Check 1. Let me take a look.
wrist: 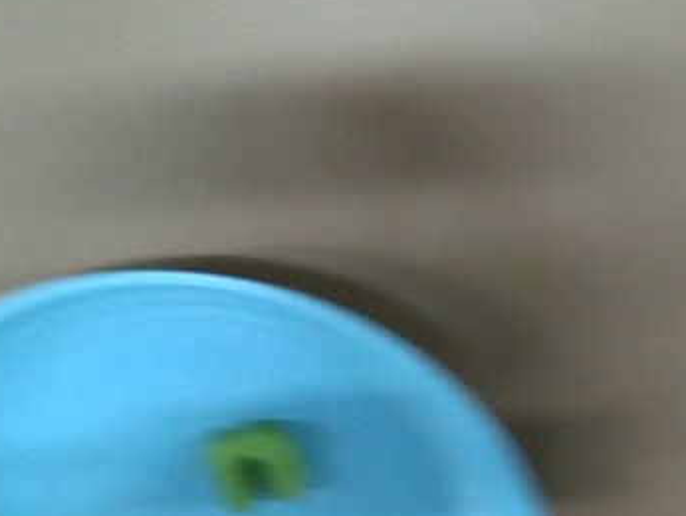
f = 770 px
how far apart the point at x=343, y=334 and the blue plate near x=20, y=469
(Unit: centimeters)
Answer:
~10.6 centimeters
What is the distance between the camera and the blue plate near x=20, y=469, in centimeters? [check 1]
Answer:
22.5 centimeters.
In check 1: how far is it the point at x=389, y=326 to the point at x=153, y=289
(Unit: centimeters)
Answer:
~6.3 centimeters
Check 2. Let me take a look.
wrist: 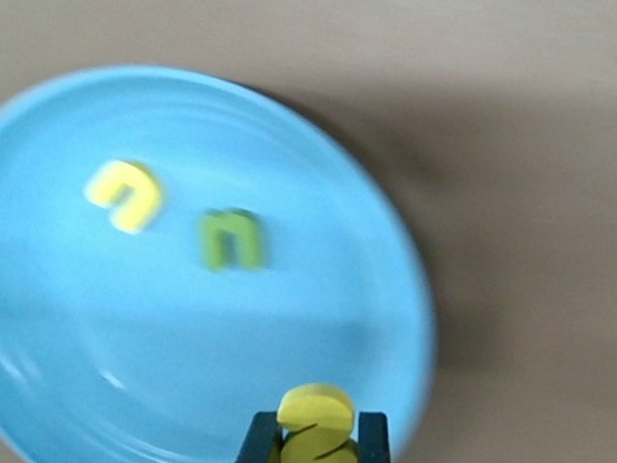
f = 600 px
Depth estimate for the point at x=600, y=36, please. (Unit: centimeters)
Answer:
Looks like 19.4 centimeters.
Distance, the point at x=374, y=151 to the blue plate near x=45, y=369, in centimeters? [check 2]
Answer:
Around 17.1 centimeters.
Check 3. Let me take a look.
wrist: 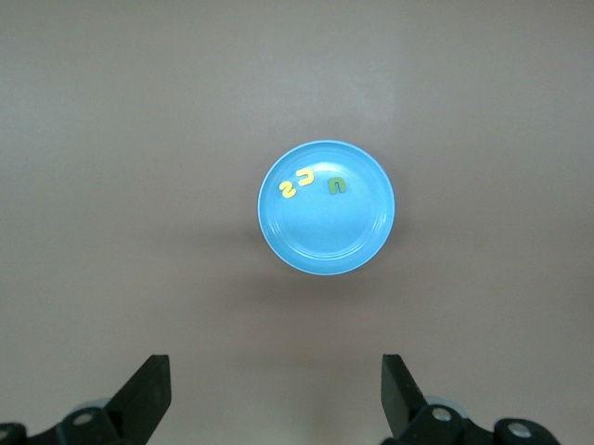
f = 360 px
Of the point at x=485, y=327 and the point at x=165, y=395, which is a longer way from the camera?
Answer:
The point at x=485, y=327 is farther.
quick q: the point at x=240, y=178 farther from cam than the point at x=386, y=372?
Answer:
Yes
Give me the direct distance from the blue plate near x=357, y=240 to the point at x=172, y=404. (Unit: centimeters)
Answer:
Around 42.7 centimeters.
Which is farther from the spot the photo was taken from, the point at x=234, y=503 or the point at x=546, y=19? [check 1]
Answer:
My answer is the point at x=234, y=503.
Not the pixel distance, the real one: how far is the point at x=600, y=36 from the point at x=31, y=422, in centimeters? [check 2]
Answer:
The distance is about 27.6 centimeters.
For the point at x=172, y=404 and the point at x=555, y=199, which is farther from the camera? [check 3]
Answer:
That's the point at x=172, y=404.
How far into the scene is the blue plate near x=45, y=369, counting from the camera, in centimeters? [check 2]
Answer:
26.8 centimeters from the camera.
